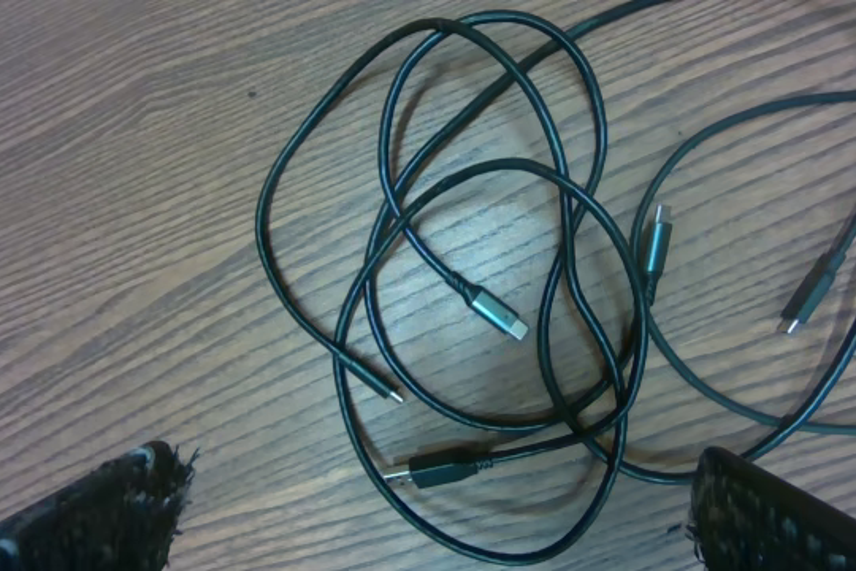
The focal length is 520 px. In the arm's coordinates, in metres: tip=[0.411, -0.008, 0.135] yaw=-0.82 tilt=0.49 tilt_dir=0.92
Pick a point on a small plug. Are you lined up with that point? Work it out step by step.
Small plug: at (818, 279)
Spot straight below the gripper: (474, 374)
Error right in the picture: about 0.147 m
Error up in the picture: about 0.042 m
Picture right, in the arm's axes = (cos(yaw), sin(yaw)) = (cos(-0.82), sin(-0.82)) = (0.682, -0.731)
Picture up, in the arm's axes = (-sin(yaw), cos(yaw)) = (0.731, 0.682)
Move = error right * picture right + error up * picture up = 0.147 * (0.682, -0.731) + 0.042 * (0.731, 0.682) = (0.131, -0.079) m
Target = tip + move = (0.411, -0.008) + (0.131, -0.079) = (0.542, -0.087) m
Length of the move = sqrt(0.131^2 + (-0.079)^2) = 0.153 m
Lined up (within 0.02 m)? 0.153 >= 0.02, so no
